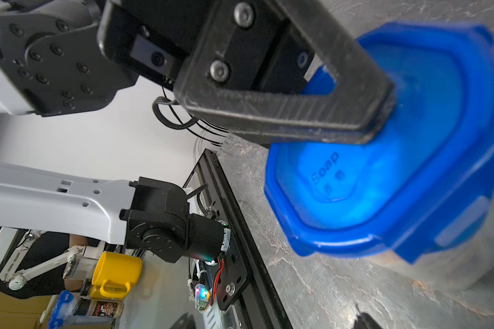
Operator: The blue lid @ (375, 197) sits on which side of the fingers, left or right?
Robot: Right
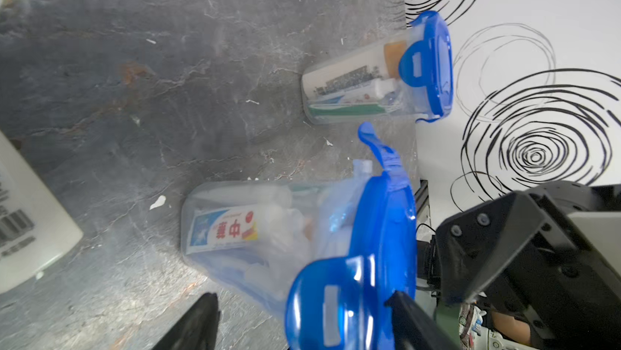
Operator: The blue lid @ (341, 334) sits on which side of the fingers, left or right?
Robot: Right
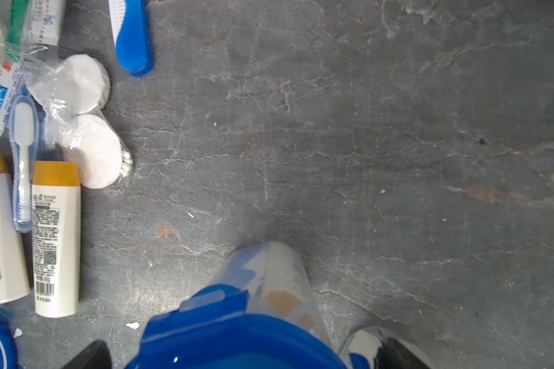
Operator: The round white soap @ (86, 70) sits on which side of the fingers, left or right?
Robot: Left
